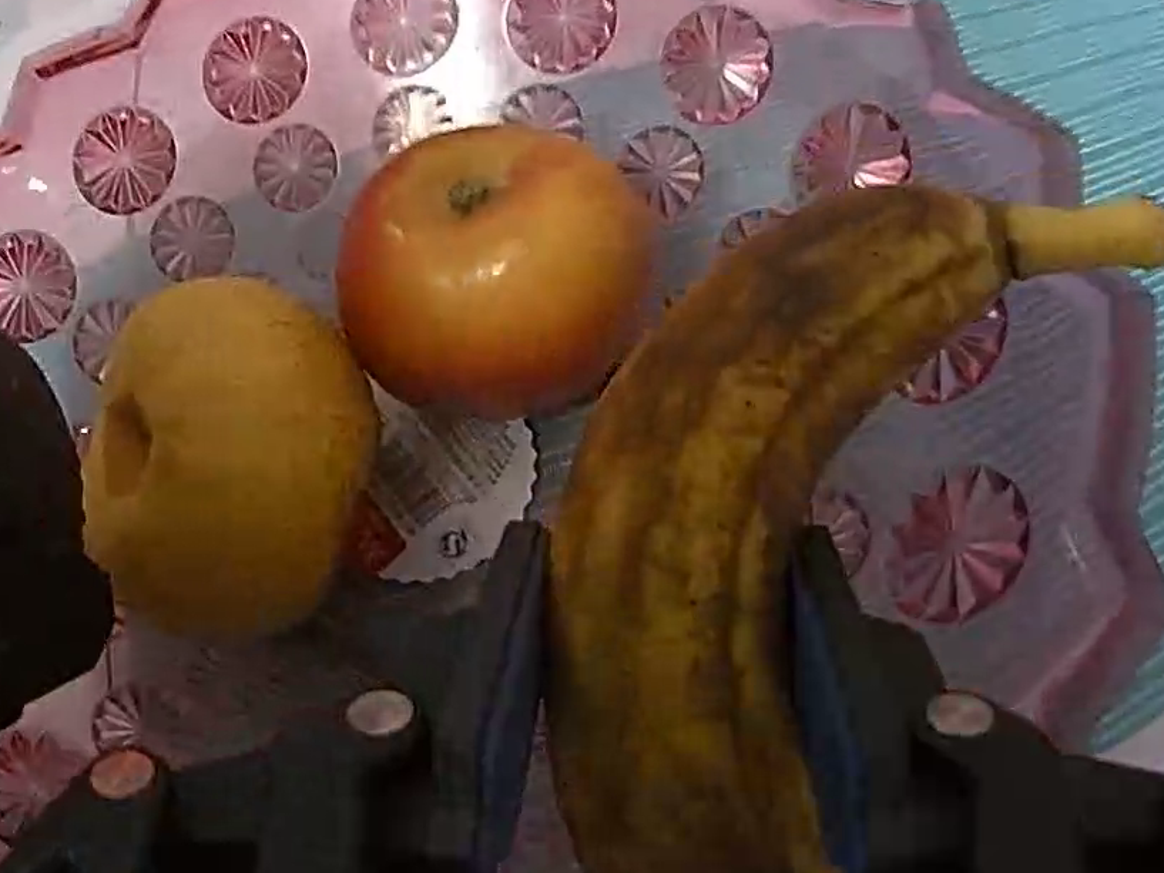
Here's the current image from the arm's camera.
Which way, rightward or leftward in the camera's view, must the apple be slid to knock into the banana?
Rightward.
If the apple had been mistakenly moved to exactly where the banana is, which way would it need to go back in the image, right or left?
Left.
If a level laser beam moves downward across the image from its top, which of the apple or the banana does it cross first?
The apple.
